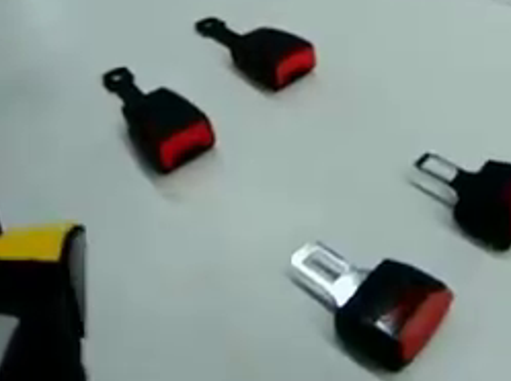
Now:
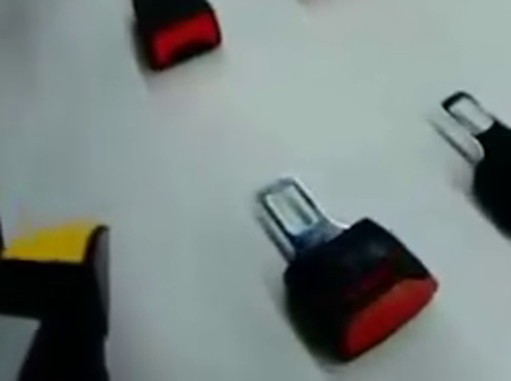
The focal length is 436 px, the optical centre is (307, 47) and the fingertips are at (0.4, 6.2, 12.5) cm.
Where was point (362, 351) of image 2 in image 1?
[411, 357]
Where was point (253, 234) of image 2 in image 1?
[293, 292]
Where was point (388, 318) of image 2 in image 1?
[425, 328]
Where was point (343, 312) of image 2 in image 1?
[391, 332]
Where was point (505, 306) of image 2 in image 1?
[507, 301]
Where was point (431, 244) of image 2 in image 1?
[436, 270]
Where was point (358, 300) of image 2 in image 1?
[399, 320]
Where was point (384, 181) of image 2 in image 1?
[385, 230]
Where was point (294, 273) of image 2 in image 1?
[345, 310]
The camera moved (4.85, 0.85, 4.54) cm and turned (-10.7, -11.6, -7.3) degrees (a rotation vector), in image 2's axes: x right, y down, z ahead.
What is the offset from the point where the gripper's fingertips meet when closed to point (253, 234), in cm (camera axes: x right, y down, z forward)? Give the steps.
In image 1: (293, 292)
Lens distortion: significant, but it mostly cancels in the depth
With the camera's turn undone = (293, 292) rotated by (10.7, 11.6, 7.3) degrees = (355, 197)
Disparity in x = 355 - 253 = 102 px
Pixels from centre = 355 - 307 = 48 px
Depth = (focal length · move right - pixels from centre · move ahead) / disparity = (436 · 4.85 - 48 · 4.54) / 102 = (2114.6 - 217.92) / 102 = 1896.68 / 102 = 18.6 cm
Right of the camera ≈ -2.5 cm
Down from the camera ≈ 8.6 cm
From the fingertips = (right, down, depth) - fingertips = (-2.5, 8.6, 18.6) - (0.4, 6.2, 12.5) = (-2.9, 2.4, 6.1) cm
Between the fingers? no
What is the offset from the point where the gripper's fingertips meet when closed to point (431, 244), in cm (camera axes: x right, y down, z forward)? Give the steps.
In image 1: (436, 270)
Lens distortion: significant, but it mostly cancels in the depth
With the camera's turn undone = (436, 270) rotated by (10.7, 11.6, 7.3) degrees = (499, 207)
Disparity in x = 499 - 431 = 68 px
Pixels from centre = 499 - 307 = 192 px
Depth = (focal length · move right - pixels from centre · move ahead) / disparity = (436 · 4.85 - 192 · 4.54) / 68 = (2114.6 - 871.68) / 68 = 1242.92 / 68 = 18.3 cm
Right of the camera ≈ 5.8 cm
Down from the camera ≈ 9.3 cm
From the fingertips = (right, down, depth) - fingertips = (5.8, 9.3, 18.3) - (0.4, 6.2, 12.5) = (5.4, 3.1, 5.8) cm
Between the fingers? no
